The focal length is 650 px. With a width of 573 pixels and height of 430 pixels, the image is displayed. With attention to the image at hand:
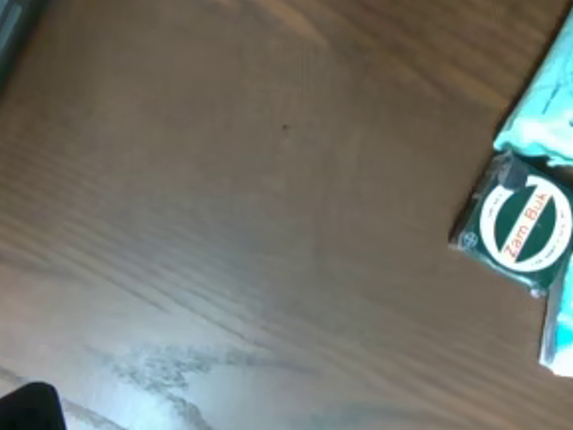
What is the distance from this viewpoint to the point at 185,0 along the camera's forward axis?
1.277 ft

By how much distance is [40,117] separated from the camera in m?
0.392

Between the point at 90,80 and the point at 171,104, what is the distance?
4.8 centimetres

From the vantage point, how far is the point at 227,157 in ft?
1.280

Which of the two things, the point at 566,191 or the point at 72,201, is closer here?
the point at 566,191

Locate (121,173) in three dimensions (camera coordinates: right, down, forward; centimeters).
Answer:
(-9.4, -2.5, 39.2)

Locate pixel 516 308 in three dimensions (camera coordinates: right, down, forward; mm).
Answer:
(144, 58, 388)

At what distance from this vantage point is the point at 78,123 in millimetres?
392

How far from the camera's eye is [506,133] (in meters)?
0.371

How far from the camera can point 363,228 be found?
1.278ft

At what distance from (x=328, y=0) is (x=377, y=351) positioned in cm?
21.5

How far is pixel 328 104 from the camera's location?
1.275 ft

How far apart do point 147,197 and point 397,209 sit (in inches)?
5.84

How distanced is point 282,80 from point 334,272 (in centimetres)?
12.0

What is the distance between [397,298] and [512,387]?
9.2 cm

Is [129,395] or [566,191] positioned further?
[129,395]

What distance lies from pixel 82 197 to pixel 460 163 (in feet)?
0.742

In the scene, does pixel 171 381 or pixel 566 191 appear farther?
pixel 171 381

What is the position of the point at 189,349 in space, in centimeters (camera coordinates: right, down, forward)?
(-5.6, 7.9, 39.3)

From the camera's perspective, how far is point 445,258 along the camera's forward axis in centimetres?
38.9

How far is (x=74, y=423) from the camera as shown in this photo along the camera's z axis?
0.395 m
